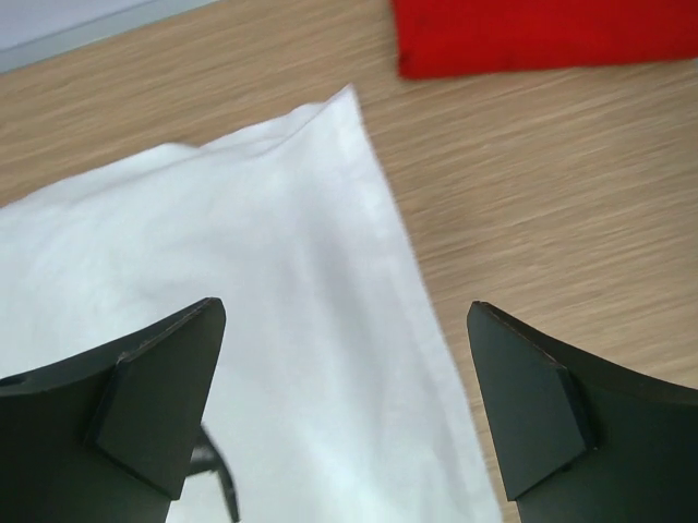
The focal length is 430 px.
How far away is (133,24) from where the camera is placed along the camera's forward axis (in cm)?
39.2

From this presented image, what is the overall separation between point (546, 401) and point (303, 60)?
36.0cm

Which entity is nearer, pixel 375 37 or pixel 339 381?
pixel 339 381

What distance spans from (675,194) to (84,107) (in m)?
0.51

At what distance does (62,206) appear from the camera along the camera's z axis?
1.223 ft

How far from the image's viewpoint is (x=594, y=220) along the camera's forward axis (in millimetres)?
333

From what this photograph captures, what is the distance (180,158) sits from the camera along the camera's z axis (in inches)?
14.58

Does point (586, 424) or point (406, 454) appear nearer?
point (586, 424)

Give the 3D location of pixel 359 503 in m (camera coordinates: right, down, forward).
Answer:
(0.007, 0.183, 0.319)

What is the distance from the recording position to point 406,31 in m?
0.33

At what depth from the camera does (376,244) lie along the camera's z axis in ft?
1.13

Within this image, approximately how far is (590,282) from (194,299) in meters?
0.32

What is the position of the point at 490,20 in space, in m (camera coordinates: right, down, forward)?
(0.108, -0.186, 0.326)

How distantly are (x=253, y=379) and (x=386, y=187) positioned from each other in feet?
0.62

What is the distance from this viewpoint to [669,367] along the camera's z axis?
0.31 meters

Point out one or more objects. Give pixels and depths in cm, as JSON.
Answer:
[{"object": "red t-shirt", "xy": [545, 33], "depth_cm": 32.4}]

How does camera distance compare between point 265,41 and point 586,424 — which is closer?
point 586,424

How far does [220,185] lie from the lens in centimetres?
36.3
